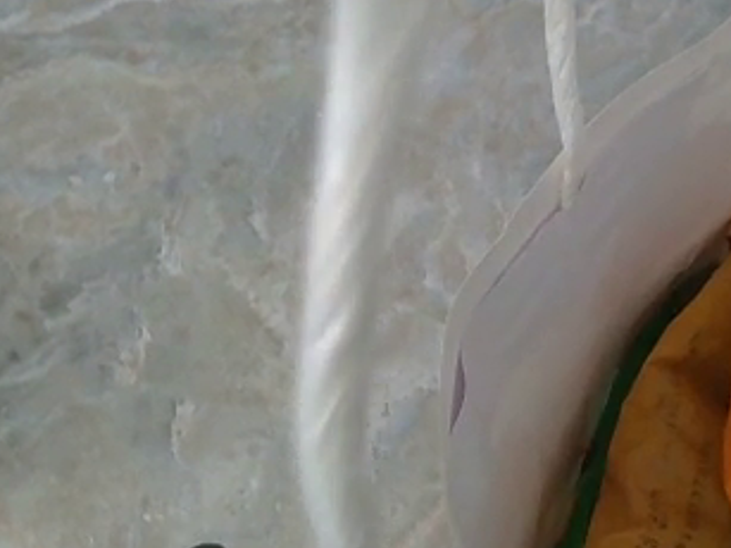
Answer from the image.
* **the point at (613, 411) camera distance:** 26.5 cm.
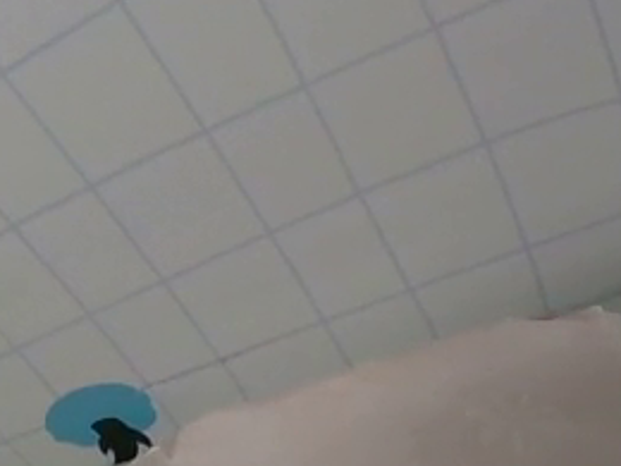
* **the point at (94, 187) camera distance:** 55.0 cm.
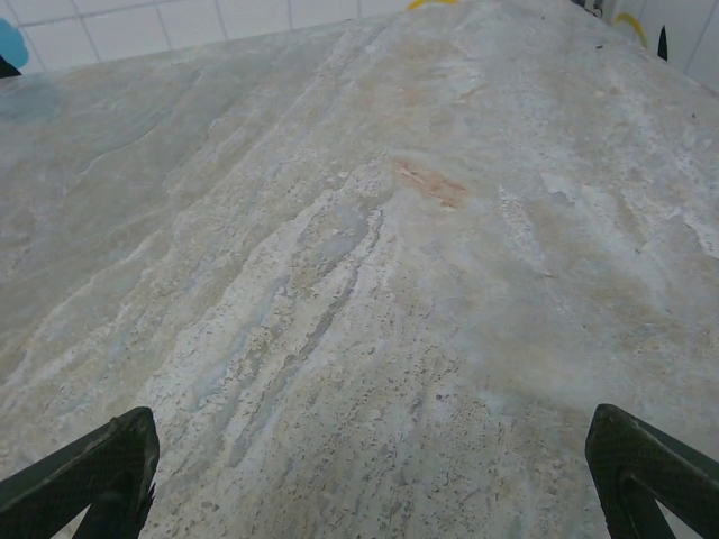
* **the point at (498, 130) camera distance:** 25.9 cm.
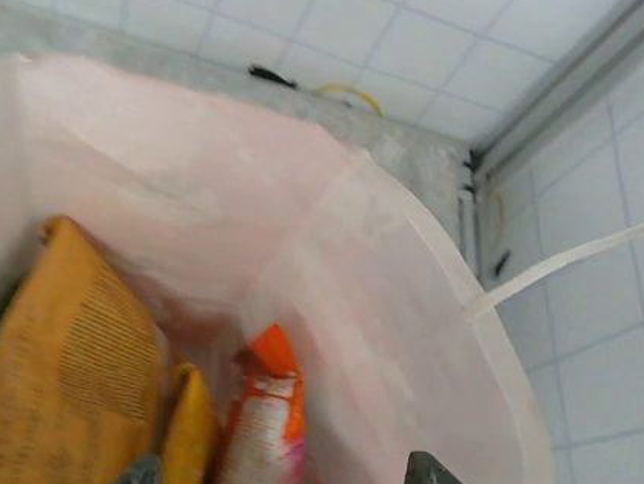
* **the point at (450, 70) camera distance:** 56.9 cm.
